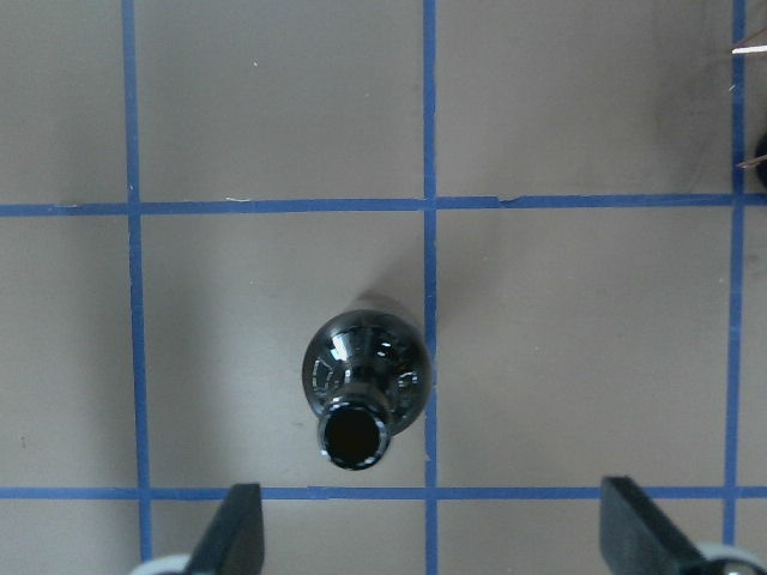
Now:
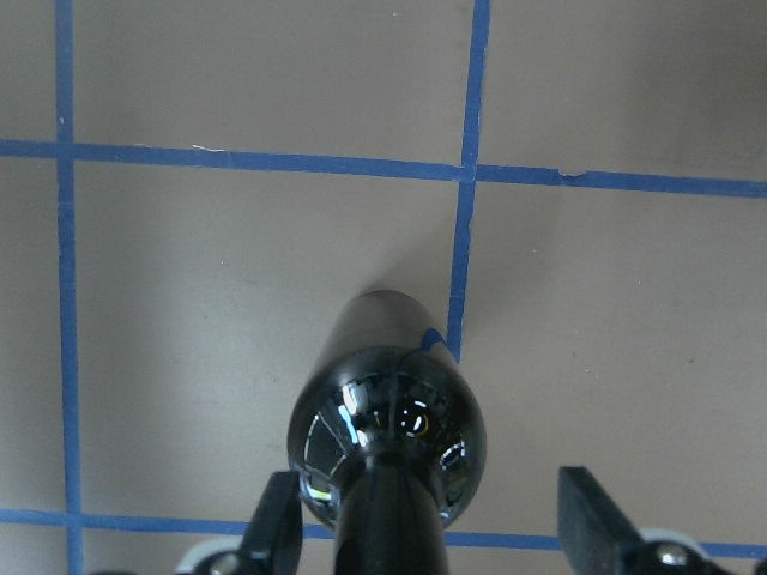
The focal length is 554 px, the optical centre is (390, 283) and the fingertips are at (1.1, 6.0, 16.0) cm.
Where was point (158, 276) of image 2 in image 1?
[204, 296]
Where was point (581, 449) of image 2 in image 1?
[540, 414]
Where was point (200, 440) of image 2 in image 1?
[240, 422]
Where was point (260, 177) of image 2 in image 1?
[276, 218]
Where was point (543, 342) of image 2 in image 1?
[500, 328]
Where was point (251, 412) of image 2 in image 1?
[278, 397]
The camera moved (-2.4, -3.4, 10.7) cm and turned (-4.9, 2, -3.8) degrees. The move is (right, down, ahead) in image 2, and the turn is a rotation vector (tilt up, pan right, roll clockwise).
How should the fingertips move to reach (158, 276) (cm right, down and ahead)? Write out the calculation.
Match in image 1: (204, 296)
Lens distortion: small
With the camera's turn undone = (204, 296) rotated by (4.9, -2, 3.8) degrees = (183, 235)
Shift in y = 235 − 276 = -41 px
Pixels from centre = 235 − 283 = -48 px
Depth = (focal length × move down − pixels from centre × move ahead) ÷ shift = (554 × (-3.4) − (-48) × 10.7) ÷ (-41) = (-1883.6 − (-513.6)) ÷ (-41) = -1370 ÷ (-41) = 33.4 cm
Right of the camera = (x − centre x) × depth ÷ focal length = (158 − 390) × 33.4 ÷ 554 = -14.0 cm
Down from the camera = (y − centre y) × depth ÷ focal length = (276 − 283) × 33.4 ÷ 554 = -0.4 cm
Offset = (right, down, depth) − fingertips = (-14.0, -0.4, 33.4) − (1.1, 6.0, 16.0) = (-15.1, -6.4, 17.4) cm
Between the fingers? no
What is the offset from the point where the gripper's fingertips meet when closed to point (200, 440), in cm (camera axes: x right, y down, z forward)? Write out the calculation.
Match in image 1: (240, 422)
Lens distortion: small
With the camera's turn undone = (240, 422) rotated by (4.9, -2, 3.8) degrees = (214, 363)
Shift in y = 363 − 440 = -77 px
Pixels from centre = 363 − 283 = 80 px
Depth = (focal length × move down − pixels from centre × move ahead) ÷ shift = (554 × (-3.4) − 80 × 10.7) ÷ (-77) = (-1883.6 − 856) ÷ (-77) = -2739.6 ÷ (-77) = 35.6 cm
Right of the camera = (x − centre x) × depth ÷ focal length = (200 − 390) × 35.6 ÷ 554 = -12.2 cm
Down from the camera = (y − centre y) × depth ÷ focal length = (440 − 283) × 35.6 ÷ 554 = 10.1 cm
Offset = (right, down, depth) − fingertips = (-12.2, 10.1, 35.6) − (1.1, 6.0, 16.0) = (-13.3, 4.1, 19.6) cm
Between the fingers? no
